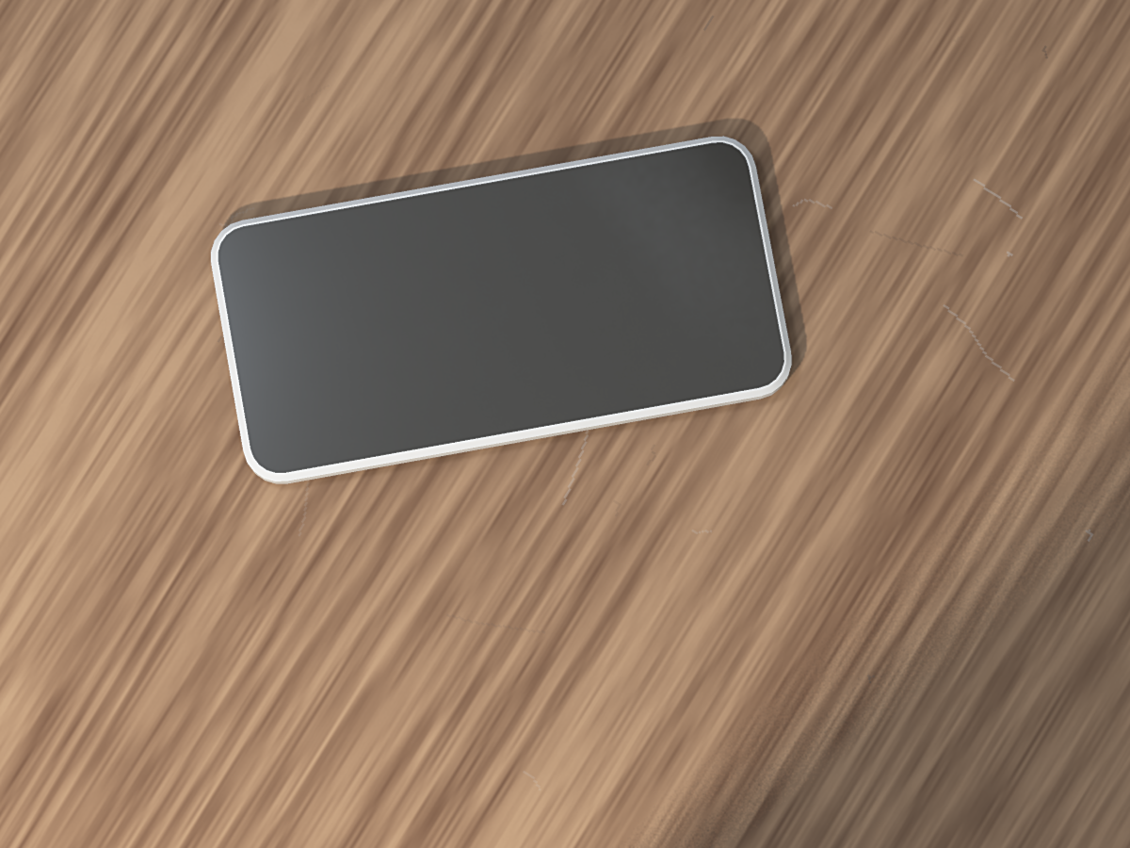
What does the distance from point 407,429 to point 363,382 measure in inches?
0.68

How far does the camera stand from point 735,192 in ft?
4.072

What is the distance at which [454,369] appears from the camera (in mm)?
1235

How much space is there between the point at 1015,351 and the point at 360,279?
0.176m

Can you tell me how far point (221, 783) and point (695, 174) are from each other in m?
0.205

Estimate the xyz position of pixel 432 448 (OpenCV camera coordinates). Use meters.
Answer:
(-0.035, 0.007, 1.232)

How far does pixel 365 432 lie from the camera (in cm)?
123.3

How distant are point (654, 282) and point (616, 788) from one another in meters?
0.134

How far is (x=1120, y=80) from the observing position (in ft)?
4.112

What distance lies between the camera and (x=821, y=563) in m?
1.235

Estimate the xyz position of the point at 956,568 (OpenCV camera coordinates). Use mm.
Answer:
(104, 38, 1234)

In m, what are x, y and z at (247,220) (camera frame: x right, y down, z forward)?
(-0.085, -0.054, 1.243)

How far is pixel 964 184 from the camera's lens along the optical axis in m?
1.250

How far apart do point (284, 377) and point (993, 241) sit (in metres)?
0.193

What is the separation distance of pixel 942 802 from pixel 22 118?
0.307 metres

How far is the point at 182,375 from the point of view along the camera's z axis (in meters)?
1.243

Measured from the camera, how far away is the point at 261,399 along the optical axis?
1.234 m

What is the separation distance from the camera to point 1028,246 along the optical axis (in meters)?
1.247
